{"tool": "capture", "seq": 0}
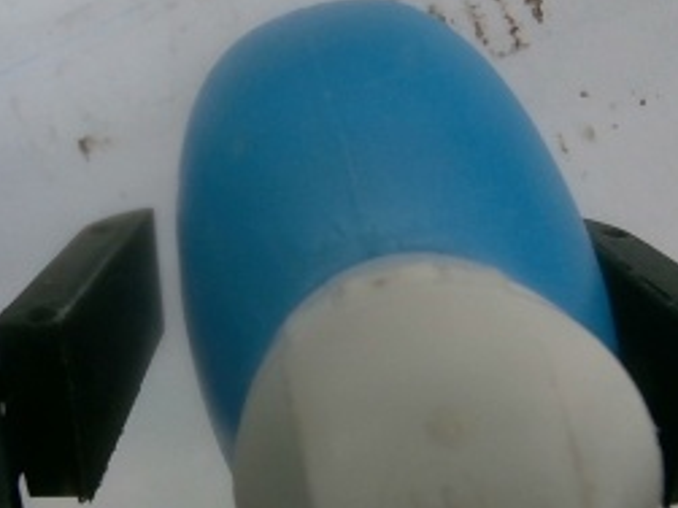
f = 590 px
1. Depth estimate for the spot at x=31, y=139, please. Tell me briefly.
Roughly 22.5 cm from the viewpoint.
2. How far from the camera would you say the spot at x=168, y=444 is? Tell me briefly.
Depth: 24.4 cm.
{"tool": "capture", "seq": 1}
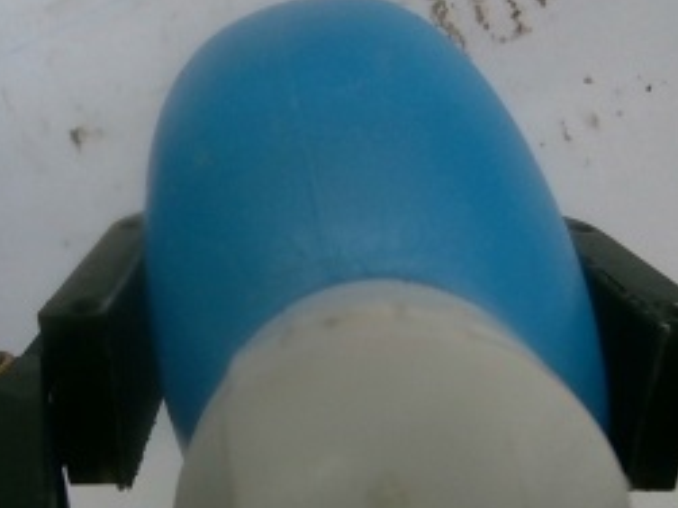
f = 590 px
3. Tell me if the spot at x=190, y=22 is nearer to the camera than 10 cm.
no
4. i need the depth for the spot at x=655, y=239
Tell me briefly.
22.8 cm.
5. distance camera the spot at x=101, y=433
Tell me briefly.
Around 7.4 cm.
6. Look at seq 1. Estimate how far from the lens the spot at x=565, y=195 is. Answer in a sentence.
Its depth is about 22.5 cm.
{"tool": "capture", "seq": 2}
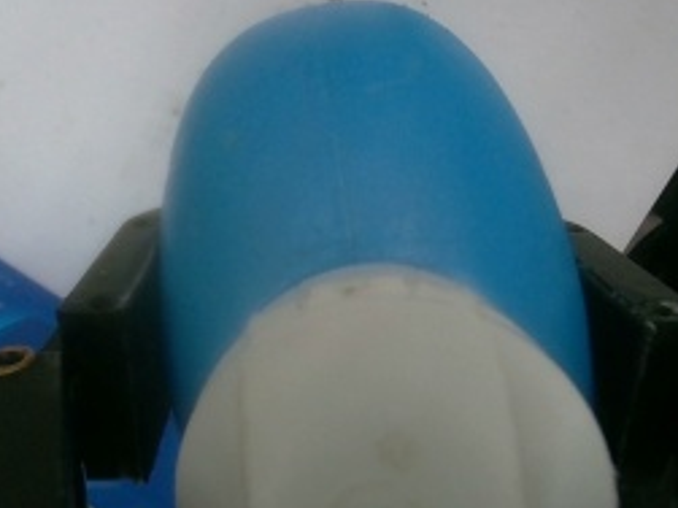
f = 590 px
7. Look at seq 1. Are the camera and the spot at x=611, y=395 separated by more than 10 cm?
no
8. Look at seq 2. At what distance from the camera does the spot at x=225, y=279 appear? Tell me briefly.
Around 7.3 cm.
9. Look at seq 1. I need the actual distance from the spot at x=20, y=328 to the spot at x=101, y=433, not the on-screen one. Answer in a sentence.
I'd say 19.0 cm.
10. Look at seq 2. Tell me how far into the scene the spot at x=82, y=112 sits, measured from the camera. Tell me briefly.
37.6 cm, roughly.
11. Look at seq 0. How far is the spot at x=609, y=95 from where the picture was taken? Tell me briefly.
Estimated at 22.5 cm.
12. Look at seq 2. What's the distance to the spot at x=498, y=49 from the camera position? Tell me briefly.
Roughly 37.0 cm.
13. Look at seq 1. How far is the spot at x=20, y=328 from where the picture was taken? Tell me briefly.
Looks like 23.5 cm.
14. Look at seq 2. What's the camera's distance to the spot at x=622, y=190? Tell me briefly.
Roughly 38.1 cm from the viewpoint.
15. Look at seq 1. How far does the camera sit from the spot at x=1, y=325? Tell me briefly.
About 23.4 cm from the camera.
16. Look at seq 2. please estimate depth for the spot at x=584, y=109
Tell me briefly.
About 37.4 cm from the camera.
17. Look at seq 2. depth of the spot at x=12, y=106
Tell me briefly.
Somewhere near 37.6 cm.
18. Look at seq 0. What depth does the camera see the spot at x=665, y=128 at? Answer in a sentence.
I'd say 22.7 cm.
